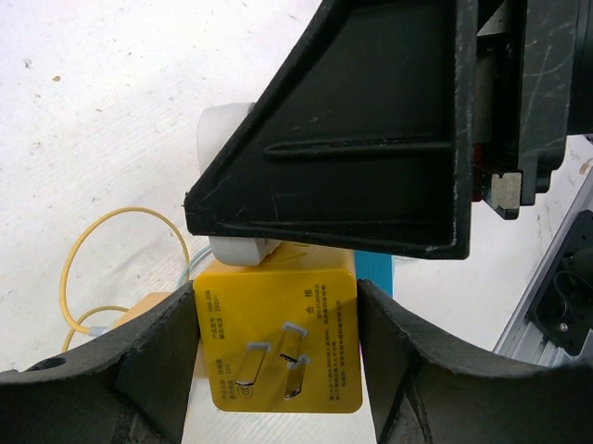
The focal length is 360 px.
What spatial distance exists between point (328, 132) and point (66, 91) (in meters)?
0.34

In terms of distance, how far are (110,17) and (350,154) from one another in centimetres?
39.7

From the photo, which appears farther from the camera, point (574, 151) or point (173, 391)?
point (574, 151)

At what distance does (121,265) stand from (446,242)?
0.28 m

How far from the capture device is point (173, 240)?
12.38 inches

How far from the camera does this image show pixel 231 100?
378 millimetres

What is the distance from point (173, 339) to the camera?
0.11m

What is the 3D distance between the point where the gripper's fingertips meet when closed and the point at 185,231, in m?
0.20

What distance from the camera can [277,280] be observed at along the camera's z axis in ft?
0.42

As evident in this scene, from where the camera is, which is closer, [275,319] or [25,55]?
[275,319]

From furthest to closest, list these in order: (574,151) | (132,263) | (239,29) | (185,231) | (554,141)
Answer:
(574,151) → (239,29) → (185,231) → (132,263) → (554,141)

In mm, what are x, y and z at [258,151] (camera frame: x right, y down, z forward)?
(-12, -20, 99)

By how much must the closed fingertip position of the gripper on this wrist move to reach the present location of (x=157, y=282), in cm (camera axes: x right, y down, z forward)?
(-11.2, 2.4, 15.1)

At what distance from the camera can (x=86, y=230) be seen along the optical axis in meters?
0.29

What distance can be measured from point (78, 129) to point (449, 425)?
0.36 m

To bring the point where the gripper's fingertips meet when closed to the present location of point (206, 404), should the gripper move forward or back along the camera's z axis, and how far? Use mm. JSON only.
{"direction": "forward", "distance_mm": 133}

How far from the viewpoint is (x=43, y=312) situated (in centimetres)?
26.8

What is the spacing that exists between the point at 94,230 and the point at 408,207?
28.7 cm

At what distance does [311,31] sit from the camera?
0.08 metres

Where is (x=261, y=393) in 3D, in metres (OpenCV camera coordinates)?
(-0.015, 0.063, 0.134)

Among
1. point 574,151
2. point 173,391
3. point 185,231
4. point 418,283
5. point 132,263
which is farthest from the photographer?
point 574,151

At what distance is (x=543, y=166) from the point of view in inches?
3.42

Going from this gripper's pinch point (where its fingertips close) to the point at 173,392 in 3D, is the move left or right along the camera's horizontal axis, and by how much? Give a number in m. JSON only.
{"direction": "left", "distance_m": 0.030}

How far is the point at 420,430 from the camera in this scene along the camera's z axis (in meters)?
0.08

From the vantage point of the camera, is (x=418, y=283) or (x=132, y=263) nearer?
(x=132, y=263)

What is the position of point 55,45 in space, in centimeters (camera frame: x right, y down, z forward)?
(-23.4, -17.0, 33.8)
